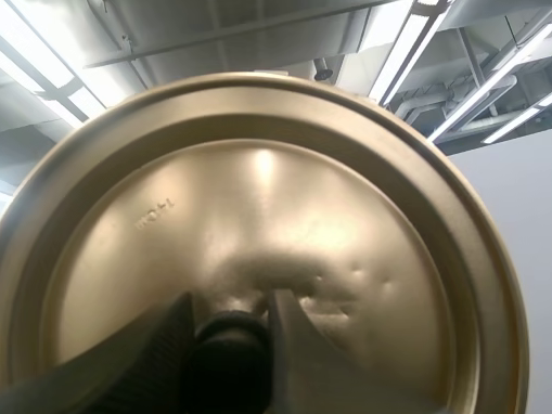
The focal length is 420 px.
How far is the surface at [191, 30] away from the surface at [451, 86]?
They're about 286.6 cm apart.
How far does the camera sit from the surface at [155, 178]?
Close to 15.0 cm.
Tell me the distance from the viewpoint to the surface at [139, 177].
Close to 15.0 cm.
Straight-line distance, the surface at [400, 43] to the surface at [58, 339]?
245.4 cm or so.
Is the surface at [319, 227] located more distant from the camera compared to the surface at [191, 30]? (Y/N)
N
